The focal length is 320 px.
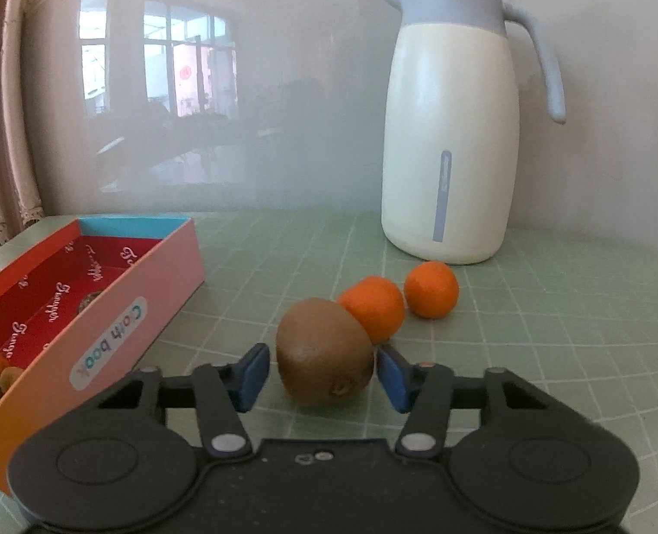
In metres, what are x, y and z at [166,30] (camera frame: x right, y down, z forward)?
(-0.235, -0.350, 0.332)

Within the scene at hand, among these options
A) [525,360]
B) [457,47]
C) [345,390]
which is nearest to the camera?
[345,390]

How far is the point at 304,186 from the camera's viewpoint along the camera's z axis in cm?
41.4

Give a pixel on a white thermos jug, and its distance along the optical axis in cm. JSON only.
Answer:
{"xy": [449, 154], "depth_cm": 23.4}

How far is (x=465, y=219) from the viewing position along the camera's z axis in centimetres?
25.5

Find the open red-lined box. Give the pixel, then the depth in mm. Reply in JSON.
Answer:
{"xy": [159, 275], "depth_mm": 203}

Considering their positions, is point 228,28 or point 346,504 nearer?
point 346,504

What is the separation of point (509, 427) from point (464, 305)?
0.186m

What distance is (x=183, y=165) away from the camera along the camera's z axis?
435mm

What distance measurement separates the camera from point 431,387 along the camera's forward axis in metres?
0.080

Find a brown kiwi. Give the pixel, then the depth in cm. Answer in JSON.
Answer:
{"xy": [324, 353], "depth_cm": 13.9}

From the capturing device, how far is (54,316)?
0.216 m

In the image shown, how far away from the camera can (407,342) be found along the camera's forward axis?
0.201 metres

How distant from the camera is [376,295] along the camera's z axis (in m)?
0.185

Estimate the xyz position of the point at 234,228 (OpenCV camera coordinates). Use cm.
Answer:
(-11.1, -4.6, 37.0)

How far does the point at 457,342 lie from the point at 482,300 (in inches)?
2.25

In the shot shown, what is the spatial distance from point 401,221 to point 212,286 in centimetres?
17.7

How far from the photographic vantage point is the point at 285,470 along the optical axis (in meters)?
0.049

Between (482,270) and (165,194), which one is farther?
(165,194)

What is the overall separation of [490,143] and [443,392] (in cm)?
22.6
